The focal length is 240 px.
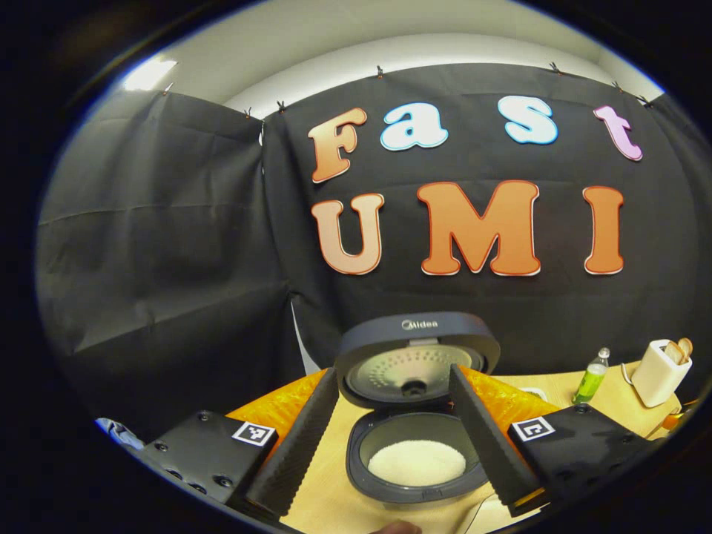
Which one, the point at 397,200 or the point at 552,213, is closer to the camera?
the point at 552,213

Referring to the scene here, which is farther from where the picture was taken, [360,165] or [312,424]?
[360,165]

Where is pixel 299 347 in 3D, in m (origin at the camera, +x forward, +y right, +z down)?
(1.163, -0.308, 0.477)

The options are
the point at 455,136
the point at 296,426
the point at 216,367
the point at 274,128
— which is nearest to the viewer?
the point at 296,426

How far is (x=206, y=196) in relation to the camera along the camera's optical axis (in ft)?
2.479

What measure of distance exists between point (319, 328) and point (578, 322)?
1.085 metres

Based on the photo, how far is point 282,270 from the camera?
1100 millimetres

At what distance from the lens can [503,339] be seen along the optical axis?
602 mm

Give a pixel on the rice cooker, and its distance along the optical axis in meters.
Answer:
[416, 414], 0.358 meters

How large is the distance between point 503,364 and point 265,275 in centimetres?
102.1

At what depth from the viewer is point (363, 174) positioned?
79.2 cm

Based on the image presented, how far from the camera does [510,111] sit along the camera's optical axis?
19.09 inches

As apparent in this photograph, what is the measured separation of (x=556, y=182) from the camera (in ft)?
1.521

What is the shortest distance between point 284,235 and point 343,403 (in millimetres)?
825

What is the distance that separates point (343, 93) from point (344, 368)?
1.150m

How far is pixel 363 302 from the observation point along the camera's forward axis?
899 mm

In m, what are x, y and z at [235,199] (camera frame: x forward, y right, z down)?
(0.890, -0.525, -0.327)

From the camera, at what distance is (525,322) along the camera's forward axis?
56.1cm
